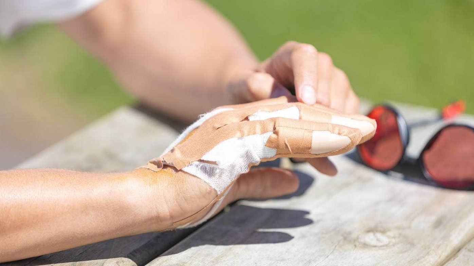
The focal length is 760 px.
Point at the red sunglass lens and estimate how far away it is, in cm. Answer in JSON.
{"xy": [383, 141], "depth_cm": 65.5}
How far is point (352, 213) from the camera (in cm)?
59.0
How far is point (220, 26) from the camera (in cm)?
76.2
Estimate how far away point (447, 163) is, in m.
0.63
